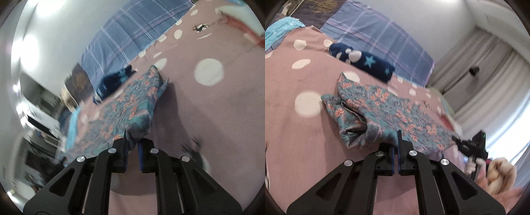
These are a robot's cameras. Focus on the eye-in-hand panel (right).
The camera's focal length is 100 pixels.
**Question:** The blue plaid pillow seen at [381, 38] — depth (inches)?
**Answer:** 33.3

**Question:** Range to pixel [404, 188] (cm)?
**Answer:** 16.5

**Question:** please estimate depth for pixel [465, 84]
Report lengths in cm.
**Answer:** 124.1

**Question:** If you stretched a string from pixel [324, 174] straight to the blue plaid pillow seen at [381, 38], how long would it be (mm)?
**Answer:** 1094

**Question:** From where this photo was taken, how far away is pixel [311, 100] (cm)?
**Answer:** 15.7

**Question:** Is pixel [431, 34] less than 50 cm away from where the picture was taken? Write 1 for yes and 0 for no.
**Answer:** 0

